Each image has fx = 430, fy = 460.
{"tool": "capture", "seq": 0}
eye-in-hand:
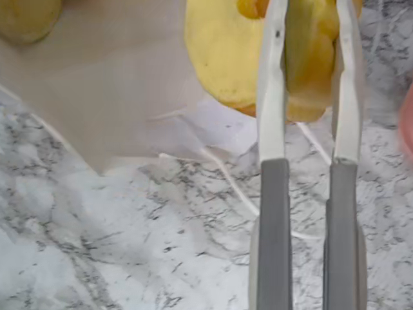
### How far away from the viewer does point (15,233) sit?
Estimated at 40.1 cm.

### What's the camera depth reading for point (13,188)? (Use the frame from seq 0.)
Approximately 41.9 cm.

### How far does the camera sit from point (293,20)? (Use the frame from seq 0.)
It's 15.3 cm away.

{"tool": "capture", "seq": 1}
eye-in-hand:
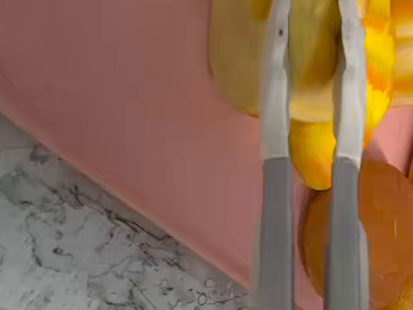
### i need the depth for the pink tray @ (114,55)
It's roughly 19.4 cm from the lens.

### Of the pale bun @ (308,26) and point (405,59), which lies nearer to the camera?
That would be the pale bun @ (308,26).

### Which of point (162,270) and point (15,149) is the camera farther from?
Point (162,270) sits farther back.

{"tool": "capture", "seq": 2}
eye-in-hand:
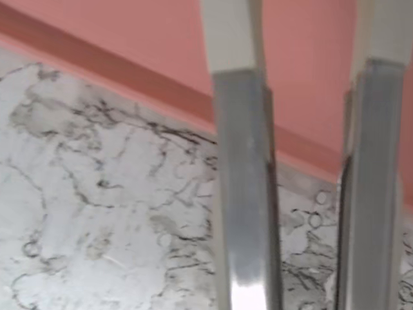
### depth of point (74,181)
Roughly 15.1 cm.

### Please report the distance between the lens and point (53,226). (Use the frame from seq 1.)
About 18.2 cm from the camera.

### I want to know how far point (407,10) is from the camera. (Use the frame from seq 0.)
The depth is 34.8 cm.

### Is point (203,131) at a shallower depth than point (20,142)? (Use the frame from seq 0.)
yes

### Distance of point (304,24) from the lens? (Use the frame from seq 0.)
Close to 15.0 cm.

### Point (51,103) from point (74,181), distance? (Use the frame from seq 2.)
They're about 2.3 cm apart.

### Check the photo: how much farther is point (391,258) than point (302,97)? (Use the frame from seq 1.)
Something like 8.6 cm.

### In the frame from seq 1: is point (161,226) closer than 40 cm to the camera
yes

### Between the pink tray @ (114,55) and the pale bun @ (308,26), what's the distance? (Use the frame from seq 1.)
Approximately 8.2 cm.

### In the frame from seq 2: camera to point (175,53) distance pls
The camera is 14.9 cm from point (175,53).

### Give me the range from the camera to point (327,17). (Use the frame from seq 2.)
About 15.0 cm.

